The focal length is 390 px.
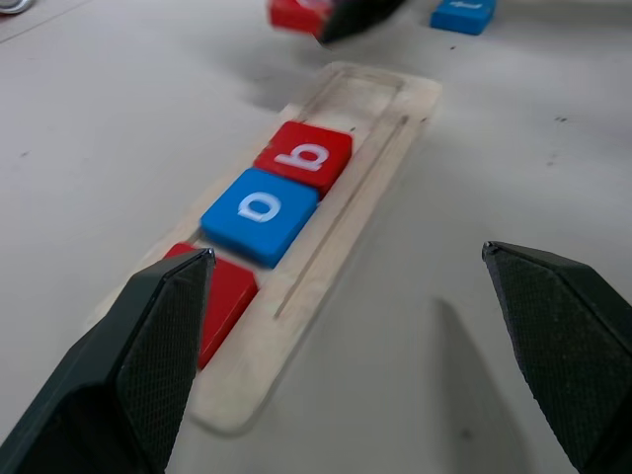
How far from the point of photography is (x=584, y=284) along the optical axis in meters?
0.07

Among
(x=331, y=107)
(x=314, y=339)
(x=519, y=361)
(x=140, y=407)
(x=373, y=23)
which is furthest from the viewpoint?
(x=331, y=107)

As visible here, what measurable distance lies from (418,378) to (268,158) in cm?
9.5

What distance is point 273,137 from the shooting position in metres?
0.17

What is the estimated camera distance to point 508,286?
9.0 cm

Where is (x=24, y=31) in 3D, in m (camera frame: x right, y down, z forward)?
(-0.200, -0.141, 0.259)

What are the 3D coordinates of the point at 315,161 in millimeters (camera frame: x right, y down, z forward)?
(-1, -29, 148)

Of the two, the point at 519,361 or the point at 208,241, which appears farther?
the point at 208,241

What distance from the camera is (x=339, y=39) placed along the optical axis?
5.88 inches

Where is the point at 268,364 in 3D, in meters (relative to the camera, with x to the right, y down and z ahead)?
(-0.014, 0.036, 0.109)

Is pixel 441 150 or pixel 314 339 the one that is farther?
pixel 441 150

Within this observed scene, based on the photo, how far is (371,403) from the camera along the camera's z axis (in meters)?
0.10

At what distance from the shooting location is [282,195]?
0.455 feet

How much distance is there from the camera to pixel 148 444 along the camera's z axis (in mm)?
63

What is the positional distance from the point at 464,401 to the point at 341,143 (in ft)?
0.33

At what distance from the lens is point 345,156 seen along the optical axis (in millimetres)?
152

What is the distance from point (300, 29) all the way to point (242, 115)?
0.05 meters

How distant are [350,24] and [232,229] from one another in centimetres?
9.0

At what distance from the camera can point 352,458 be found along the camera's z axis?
0.09 metres

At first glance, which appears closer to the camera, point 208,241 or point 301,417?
point 301,417

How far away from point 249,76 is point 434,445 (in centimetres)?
18.9

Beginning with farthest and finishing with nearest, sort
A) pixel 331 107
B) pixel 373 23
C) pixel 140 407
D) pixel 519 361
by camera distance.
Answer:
pixel 331 107 > pixel 373 23 > pixel 519 361 > pixel 140 407

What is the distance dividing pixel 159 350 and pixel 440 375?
7.4 cm
